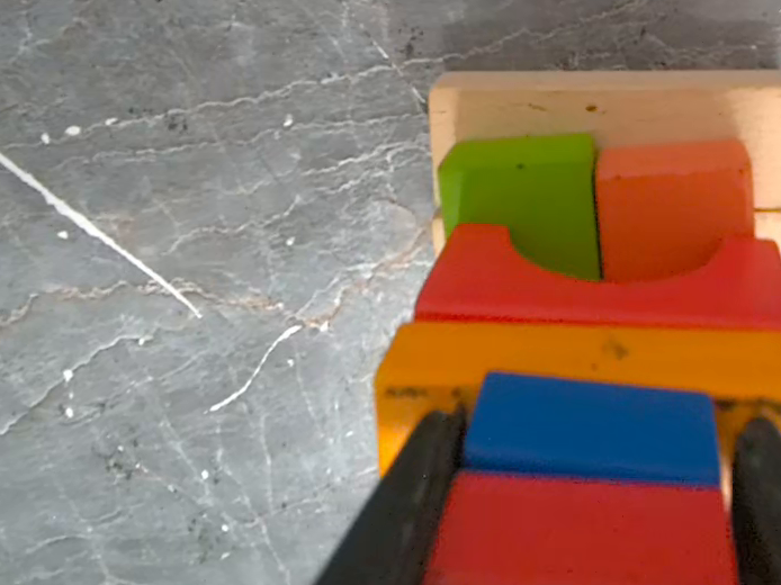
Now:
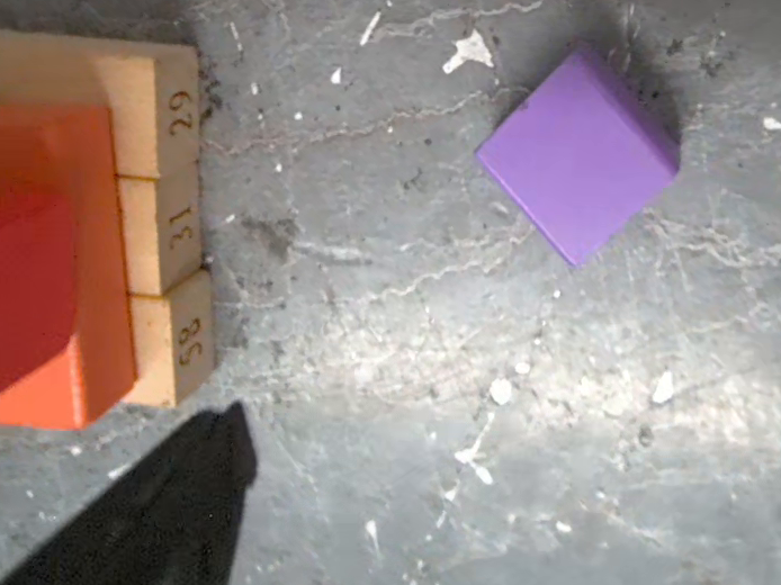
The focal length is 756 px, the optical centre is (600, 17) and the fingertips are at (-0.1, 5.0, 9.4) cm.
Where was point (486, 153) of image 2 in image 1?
out of view
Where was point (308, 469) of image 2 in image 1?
out of view
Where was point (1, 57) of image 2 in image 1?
[611, 101]
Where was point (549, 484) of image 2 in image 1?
out of view
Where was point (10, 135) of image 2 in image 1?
[701, 182]
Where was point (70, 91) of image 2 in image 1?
[693, 128]
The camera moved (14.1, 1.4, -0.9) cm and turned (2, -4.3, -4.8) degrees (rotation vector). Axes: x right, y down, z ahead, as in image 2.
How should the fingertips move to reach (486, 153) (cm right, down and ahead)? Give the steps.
Match in image 1: out of view, so can't triangulate
Estimated depth ~ 14.8 cm
Right of the camera ~ -2.2 cm
Down from the camera ~ 2.5 cm
From the fingertips = (right, down, depth) - fingertips = (-2.2, 2.5, 14.8) - (-0.1, 5.0, 9.4) = (-2.1, -2.5, 5.4) cm
Between the fingers? no
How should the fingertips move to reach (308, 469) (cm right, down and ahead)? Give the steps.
Match in image 1: out of view, so can't triangulate
Estimated depth ~ 18.0 cm
Right of the camera ~ -6.9 cm
Down from the camera ~ 10.1 cm
From the fingertips = (right, down, depth) - fingertips = (-6.9, 10.1, 18.0) - (-0.1, 5.0, 9.4) = (-6.8, 5.1, 8.6) cm
Between the fingers? no
